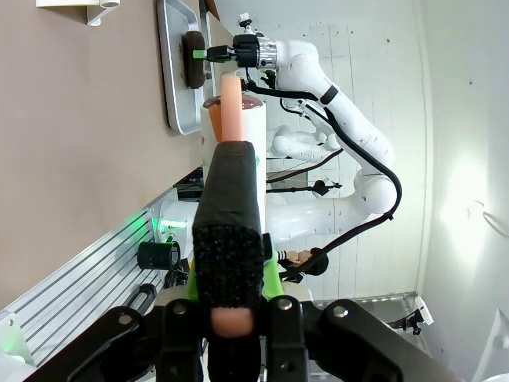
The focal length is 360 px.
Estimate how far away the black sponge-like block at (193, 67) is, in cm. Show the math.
Real size ≈ 16.3 cm
Edge pixels: (193, 31), (193, 88)
Size in the image = 88 - 31 = 57 px
Depth = focal length · real size / size in the image = 360 · 16.3 / 57 = 102.9 cm
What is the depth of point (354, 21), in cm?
342.8
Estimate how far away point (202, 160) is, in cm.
111.6
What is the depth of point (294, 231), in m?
0.938
